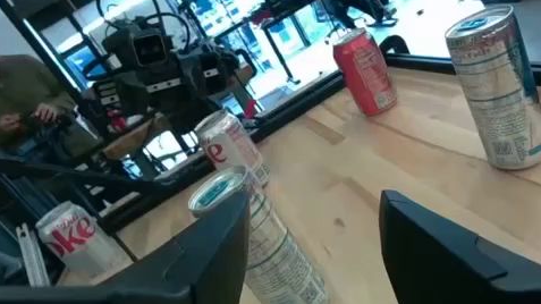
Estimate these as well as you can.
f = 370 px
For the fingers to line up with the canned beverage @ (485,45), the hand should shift 139 millimetres to the right.
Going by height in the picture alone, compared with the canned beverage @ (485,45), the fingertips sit lower.
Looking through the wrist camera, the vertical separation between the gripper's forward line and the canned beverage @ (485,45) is 31 millimetres up.
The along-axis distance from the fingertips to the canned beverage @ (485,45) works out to 196 millimetres.
